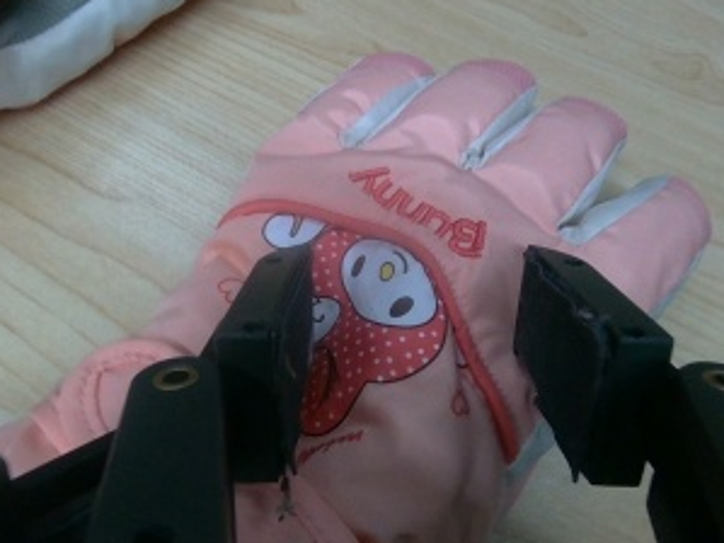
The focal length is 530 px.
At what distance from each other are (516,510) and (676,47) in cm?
19.2

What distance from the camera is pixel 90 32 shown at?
14.9 centimetres

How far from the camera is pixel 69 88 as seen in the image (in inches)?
6.32

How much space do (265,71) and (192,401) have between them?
139 millimetres

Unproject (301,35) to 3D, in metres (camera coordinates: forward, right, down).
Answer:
(0.183, -0.021, -0.083)

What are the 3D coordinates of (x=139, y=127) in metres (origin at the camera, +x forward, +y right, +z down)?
(0.159, -0.067, -0.044)

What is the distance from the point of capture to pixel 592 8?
212 mm

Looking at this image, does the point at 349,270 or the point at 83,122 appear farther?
the point at 83,122

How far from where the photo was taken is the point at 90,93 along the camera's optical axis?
16.1cm

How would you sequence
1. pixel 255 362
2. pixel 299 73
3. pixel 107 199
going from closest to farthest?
pixel 255 362 → pixel 107 199 → pixel 299 73

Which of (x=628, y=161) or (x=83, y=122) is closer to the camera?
(x=83, y=122)

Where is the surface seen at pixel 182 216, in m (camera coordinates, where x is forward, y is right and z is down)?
(0.149, -0.051, -0.015)

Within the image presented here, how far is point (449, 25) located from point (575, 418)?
6.47 inches

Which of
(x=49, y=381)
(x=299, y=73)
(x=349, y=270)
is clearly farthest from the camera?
(x=299, y=73)

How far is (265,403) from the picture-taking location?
0.07 metres

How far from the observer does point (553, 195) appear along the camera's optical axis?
121 millimetres

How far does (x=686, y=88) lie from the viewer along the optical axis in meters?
0.20

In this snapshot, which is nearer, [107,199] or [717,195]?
[107,199]

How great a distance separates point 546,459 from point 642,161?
111mm

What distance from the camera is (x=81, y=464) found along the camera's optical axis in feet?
0.20

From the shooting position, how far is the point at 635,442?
72mm

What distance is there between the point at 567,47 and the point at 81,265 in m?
0.19

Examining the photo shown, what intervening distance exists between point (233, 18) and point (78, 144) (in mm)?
70
